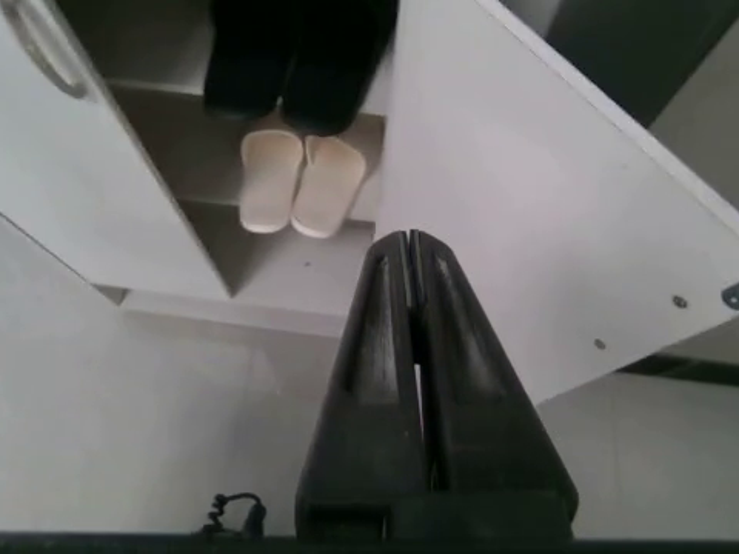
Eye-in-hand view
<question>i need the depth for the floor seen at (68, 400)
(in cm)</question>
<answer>It's about 101.9 cm away.</answer>
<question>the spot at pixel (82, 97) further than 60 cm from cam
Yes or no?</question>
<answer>no</answer>
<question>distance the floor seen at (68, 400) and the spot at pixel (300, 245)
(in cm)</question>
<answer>My estimate is 57.1 cm.</answer>
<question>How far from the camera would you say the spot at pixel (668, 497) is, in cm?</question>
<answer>100.0 cm.</answer>
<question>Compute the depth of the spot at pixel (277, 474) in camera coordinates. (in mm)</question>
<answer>Roughly 981 mm.</answer>
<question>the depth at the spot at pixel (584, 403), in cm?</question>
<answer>About 105.3 cm from the camera.</answer>
